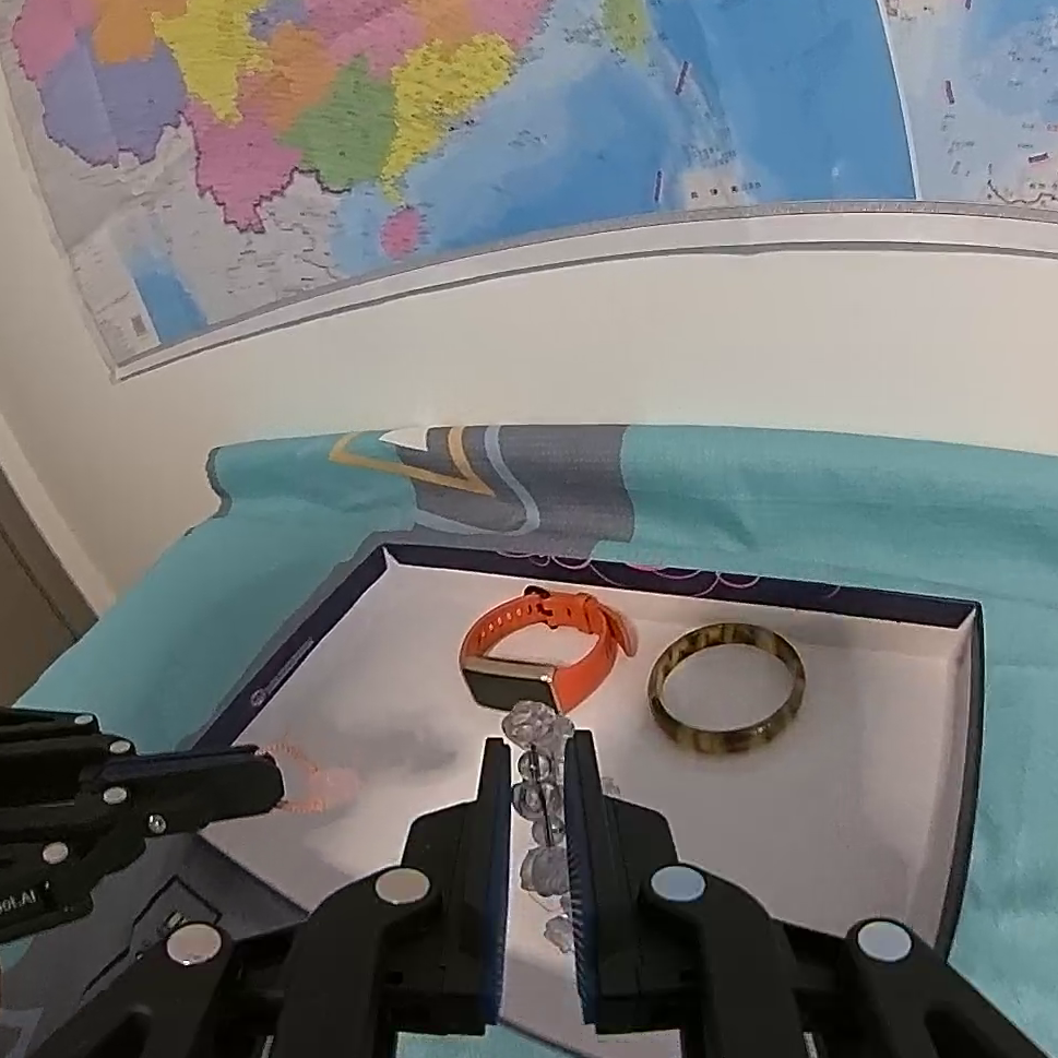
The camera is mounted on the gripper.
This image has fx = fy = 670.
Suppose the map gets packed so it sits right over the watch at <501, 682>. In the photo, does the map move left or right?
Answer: right
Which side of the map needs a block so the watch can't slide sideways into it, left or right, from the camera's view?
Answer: right
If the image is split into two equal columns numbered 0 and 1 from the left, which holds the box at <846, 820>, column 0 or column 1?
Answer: column 1
